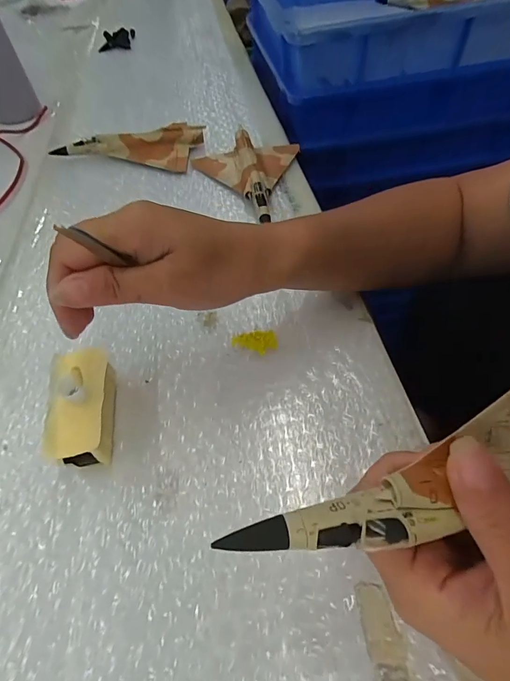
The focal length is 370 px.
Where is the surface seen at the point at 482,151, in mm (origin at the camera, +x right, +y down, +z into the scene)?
(343, -285, 558)

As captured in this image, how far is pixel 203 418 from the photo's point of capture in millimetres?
236

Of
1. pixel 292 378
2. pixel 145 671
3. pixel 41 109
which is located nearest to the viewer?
pixel 145 671

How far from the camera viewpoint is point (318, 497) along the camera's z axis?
0.663ft

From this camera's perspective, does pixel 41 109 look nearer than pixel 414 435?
No

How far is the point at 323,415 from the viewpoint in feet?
0.769

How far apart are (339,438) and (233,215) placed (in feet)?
0.772

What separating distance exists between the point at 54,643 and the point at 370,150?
23.96 inches

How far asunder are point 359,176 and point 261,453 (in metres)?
0.483

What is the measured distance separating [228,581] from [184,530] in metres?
0.034

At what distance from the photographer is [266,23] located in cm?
54.3

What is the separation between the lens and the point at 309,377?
0.818ft

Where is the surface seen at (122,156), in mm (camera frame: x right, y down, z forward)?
(-157, -217, 437)

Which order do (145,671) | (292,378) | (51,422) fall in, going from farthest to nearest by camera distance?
(292,378) → (51,422) → (145,671)

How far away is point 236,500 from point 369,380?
0.375 feet

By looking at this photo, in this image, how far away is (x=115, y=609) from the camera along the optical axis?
0.177 m

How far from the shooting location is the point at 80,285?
0.571 feet

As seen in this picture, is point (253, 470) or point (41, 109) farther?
point (41, 109)

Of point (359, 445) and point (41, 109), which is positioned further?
point (41, 109)

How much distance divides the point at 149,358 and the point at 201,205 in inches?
7.42

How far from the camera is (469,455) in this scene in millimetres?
117

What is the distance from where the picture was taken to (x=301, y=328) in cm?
27.7

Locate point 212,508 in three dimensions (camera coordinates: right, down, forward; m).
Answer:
(-0.023, 0.092, 0.203)
